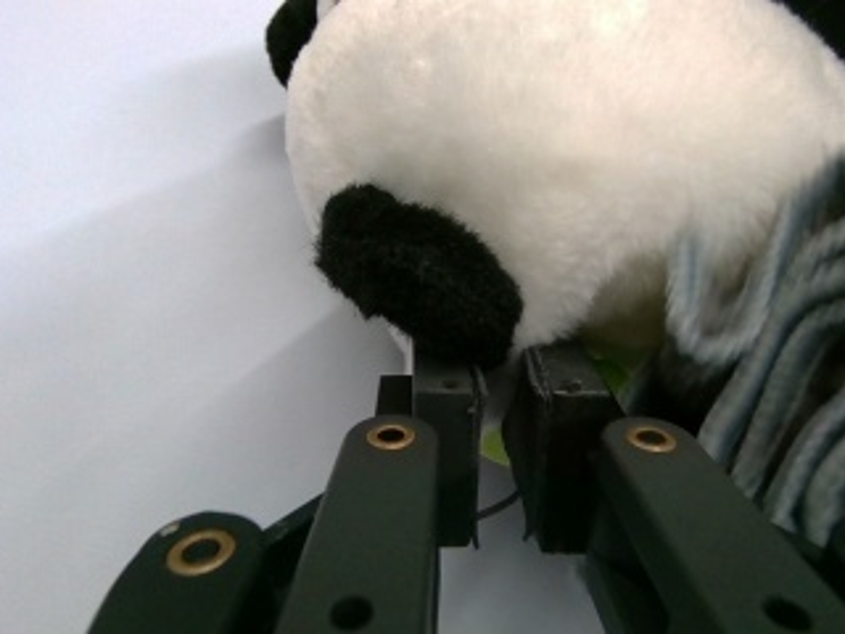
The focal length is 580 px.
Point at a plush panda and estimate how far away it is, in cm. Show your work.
Position in the image: (526, 136)
Endpoints: (297, 183), (801, 183)
Size in the image = 801 - 297 = 504 px
True size ≈ 9.8 cm
Distance = focal length · true size / size in the image = 580 · 9.8 / 504 = 11.3 cm
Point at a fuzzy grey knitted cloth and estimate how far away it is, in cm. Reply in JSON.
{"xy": [841, 352], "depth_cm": 10.5}
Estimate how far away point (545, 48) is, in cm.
10.8
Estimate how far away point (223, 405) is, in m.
0.171
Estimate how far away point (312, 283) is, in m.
0.210
